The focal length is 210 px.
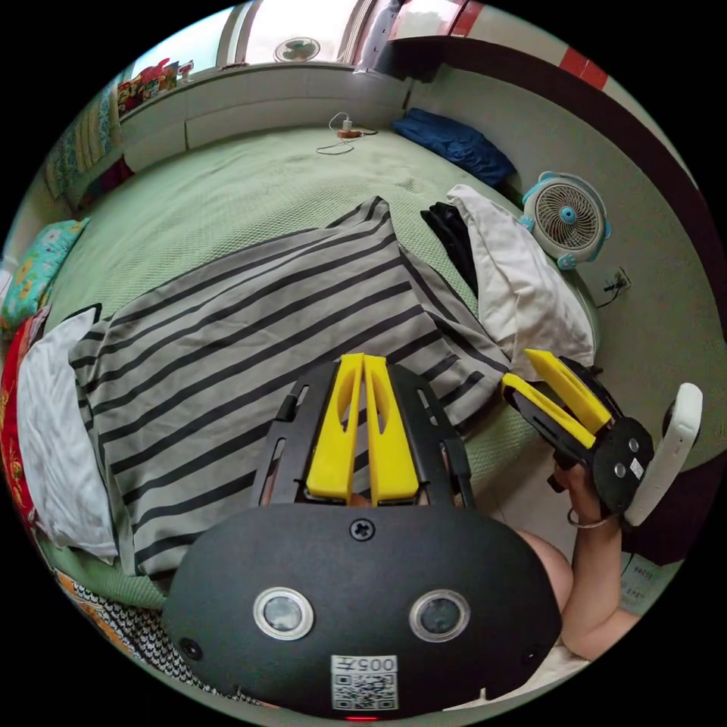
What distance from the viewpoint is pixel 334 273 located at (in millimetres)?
316

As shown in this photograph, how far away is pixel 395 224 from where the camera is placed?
402 mm

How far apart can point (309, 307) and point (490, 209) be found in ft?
1.31

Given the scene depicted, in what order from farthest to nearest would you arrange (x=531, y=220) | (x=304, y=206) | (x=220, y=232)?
(x=531, y=220), (x=304, y=206), (x=220, y=232)

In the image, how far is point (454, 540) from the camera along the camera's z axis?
0.04 meters

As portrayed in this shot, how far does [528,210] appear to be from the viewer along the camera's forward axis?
1.624 ft

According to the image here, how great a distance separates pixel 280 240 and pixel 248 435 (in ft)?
1.10

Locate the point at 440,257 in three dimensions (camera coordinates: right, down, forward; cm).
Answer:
(15.0, -23.1, 38.9)

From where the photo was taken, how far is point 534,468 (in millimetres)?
990

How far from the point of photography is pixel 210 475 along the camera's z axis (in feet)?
0.63

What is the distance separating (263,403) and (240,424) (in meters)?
0.04

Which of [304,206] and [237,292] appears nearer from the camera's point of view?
[237,292]

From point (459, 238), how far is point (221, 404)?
0.51 metres

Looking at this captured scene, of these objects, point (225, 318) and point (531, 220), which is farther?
point (531, 220)

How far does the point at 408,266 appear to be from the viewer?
320 millimetres

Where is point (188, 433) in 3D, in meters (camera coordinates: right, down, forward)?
(-0.222, 0.079, 0.200)

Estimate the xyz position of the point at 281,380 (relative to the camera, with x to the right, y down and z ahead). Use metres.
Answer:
(-0.110, 0.014, 0.258)

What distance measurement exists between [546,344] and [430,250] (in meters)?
0.29

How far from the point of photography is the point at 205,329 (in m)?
0.25

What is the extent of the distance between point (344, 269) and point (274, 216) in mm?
227

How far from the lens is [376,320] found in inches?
11.84

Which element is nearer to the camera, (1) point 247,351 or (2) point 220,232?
(1) point 247,351

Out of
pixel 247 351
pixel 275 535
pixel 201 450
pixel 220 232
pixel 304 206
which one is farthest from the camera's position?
pixel 304 206
